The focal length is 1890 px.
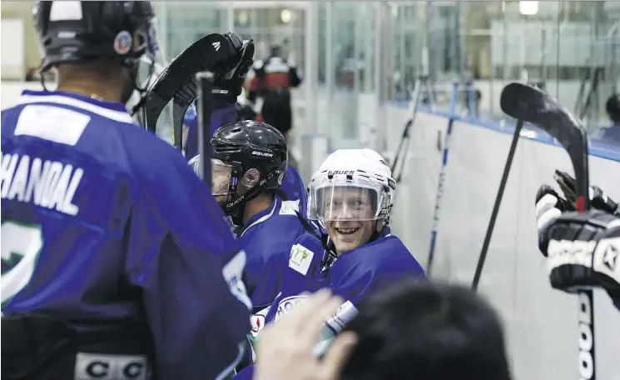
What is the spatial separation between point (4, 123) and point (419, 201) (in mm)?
9142

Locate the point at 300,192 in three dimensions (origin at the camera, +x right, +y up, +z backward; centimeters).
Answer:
(-3, -1, -637)

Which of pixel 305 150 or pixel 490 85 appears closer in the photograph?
pixel 490 85

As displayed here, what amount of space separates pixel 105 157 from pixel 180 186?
13 centimetres

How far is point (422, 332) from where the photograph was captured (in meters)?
1.69

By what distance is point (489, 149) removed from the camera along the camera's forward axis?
8.28 meters

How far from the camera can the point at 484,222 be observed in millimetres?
8319

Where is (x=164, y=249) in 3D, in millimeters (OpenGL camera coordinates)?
(-225, -92, -2917)

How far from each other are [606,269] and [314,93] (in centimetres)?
1504

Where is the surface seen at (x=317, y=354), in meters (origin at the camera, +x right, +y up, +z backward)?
(0.01, -0.21, -2.41)

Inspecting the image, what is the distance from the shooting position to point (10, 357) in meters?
2.98

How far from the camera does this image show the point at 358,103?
17.0m

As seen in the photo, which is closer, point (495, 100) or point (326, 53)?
point (495, 100)

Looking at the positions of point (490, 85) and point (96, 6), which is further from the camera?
point (490, 85)

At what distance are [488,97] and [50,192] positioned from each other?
6845 millimetres

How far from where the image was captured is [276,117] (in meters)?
12.3

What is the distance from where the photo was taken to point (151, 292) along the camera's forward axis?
2917 mm

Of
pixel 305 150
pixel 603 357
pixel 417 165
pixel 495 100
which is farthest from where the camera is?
pixel 305 150

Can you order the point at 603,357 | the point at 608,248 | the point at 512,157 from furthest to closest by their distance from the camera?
the point at 603,357 > the point at 512,157 > the point at 608,248

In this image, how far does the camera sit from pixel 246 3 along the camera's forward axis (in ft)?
56.4

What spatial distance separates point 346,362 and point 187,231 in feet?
3.74

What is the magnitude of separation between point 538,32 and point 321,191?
339 cm

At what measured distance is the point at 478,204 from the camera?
28.8ft
